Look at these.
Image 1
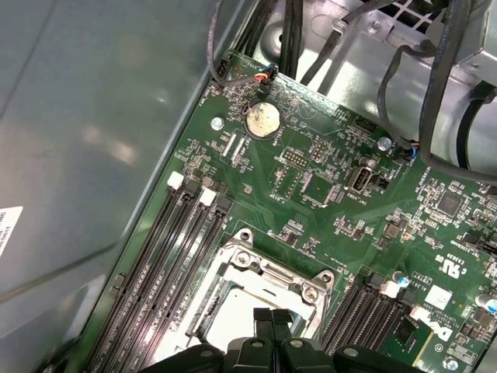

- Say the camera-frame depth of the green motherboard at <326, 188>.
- The camera is 186 mm from the green motherboard at <326, 188>.
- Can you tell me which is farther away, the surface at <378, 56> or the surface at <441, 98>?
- That's the surface at <378, 56>.
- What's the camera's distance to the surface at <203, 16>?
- It's about 139 mm away.
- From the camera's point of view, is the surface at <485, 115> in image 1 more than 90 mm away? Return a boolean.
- True
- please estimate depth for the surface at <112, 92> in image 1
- 102 mm or so.
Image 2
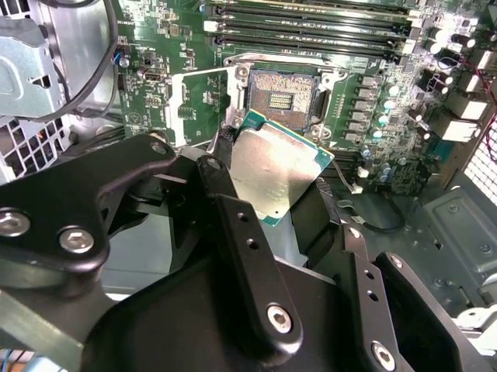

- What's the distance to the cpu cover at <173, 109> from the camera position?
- About 226 mm from the camera.
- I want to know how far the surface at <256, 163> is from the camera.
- It's roughly 144 mm from the lens.
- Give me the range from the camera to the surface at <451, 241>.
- Approximately 239 mm.
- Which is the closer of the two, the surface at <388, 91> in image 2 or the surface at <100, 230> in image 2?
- Looks like the surface at <100, 230> in image 2.
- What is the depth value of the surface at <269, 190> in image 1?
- It's about 187 mm away.
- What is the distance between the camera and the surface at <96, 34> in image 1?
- Approximately 81 mm.
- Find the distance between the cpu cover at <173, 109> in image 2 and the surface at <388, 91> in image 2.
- About 177 mm, straight-line.
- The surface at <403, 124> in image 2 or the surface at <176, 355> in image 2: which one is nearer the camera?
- Closer: the surface at <176, 355> in image 2
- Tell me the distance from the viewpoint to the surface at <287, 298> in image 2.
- The surface at <287, 298> in image 2 sits about 70 mm away.
